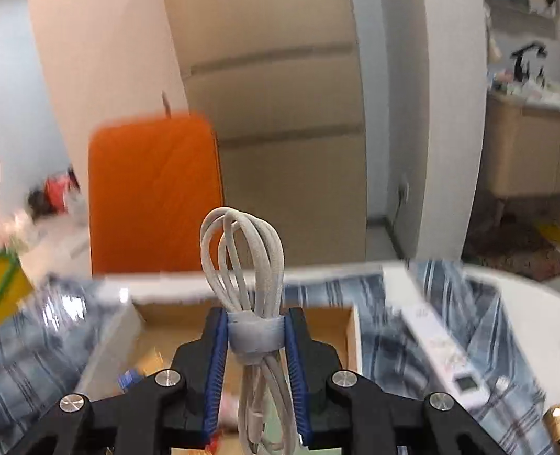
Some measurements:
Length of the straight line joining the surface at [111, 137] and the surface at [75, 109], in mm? 1160 millimetres.
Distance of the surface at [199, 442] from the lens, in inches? 2.4 inches.
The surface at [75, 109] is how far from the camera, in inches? 53.7 inches.
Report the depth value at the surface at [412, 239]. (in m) 1.321 metres.
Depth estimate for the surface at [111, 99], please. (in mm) 1350 millimetres.
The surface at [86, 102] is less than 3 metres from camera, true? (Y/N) Y.
